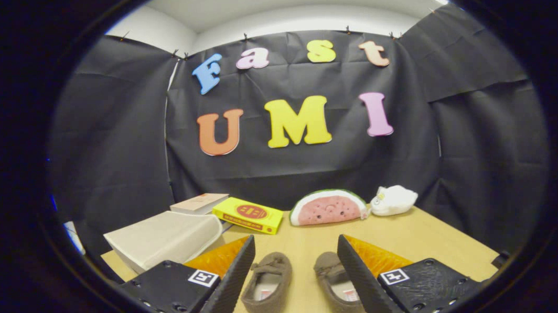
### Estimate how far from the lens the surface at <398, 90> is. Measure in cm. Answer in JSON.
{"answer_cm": 77.8}

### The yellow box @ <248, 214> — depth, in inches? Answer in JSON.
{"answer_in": 23.5}

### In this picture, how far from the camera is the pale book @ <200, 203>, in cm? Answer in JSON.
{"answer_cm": 63.8}

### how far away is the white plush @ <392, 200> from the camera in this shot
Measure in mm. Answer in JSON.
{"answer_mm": 504}

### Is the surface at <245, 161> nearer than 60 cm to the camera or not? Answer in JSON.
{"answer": false}

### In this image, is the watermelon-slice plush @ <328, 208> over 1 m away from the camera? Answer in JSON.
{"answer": false}

